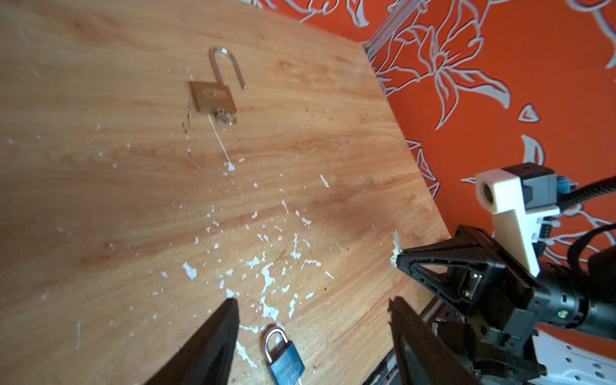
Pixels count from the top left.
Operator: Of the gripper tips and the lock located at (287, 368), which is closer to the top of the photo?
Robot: the gripper tips
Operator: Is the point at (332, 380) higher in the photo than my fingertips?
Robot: no
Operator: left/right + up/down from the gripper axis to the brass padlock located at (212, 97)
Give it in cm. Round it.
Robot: 15 centimetres to the left / 5 centimetres up
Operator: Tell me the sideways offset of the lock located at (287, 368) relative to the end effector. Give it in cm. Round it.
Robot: 3 centimetres to the left
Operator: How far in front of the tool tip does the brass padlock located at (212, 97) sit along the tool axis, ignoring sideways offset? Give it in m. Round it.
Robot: 0.29 metres
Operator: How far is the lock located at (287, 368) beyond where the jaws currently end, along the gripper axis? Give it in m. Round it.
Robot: 0.08 metres
